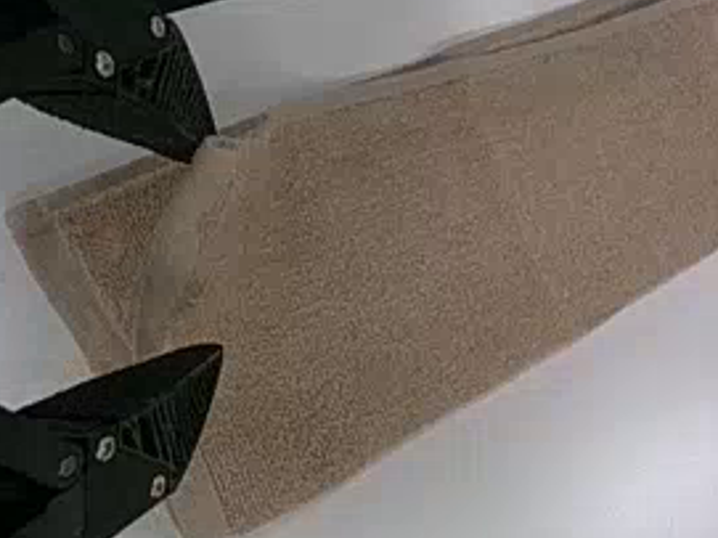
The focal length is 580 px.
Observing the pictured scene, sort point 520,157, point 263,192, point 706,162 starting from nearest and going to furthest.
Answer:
point 263,192, point 520,157, point 706,162

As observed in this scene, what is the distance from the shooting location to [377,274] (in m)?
0.286

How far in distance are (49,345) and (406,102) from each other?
19.0 cm

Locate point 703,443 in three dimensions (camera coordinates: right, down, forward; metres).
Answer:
(0.206, 0.105, 0.324)

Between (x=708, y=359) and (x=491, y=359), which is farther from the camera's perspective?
(x=708, y=359)

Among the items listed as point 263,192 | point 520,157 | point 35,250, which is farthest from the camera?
point 520,157

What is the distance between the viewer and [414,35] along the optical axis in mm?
297

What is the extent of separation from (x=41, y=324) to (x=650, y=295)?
30.7cm

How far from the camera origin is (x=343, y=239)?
289mm

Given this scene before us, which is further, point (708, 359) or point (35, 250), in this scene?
point (708, 359)

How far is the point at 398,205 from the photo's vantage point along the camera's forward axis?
0.971ft

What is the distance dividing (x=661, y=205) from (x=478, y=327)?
14.7cm

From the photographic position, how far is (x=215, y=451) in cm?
24.7

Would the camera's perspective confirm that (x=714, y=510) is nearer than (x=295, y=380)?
No

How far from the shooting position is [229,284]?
27.2 centimetres

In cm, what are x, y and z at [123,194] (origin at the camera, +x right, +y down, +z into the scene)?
(-9.8, -3.2, 25.4)

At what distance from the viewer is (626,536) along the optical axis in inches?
11.89

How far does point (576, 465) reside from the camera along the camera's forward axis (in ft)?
0.977

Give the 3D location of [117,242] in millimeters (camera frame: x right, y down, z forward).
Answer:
(-103, -12, 262)

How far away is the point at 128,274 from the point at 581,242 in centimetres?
23.0

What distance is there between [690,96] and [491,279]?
194 millimetres

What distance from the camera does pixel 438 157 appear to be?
11.43 inches

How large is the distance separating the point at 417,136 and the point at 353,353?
112 millimetres
